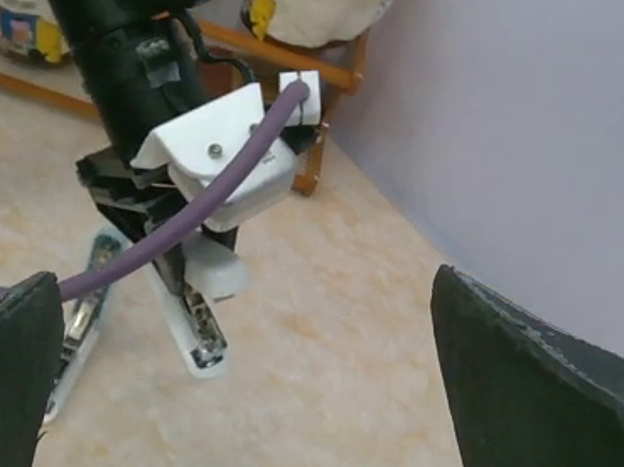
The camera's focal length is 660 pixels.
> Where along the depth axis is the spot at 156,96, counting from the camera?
0.313 m.
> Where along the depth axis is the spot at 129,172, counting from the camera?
0.323 m.
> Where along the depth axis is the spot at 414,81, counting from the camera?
0.842 m.
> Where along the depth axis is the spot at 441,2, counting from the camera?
0.781 m.
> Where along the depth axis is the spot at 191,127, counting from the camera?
0.263 m.
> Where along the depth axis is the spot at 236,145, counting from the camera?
0.264 m.
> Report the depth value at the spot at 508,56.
0.741 m.
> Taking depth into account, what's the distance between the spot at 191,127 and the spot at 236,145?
0.020 m.
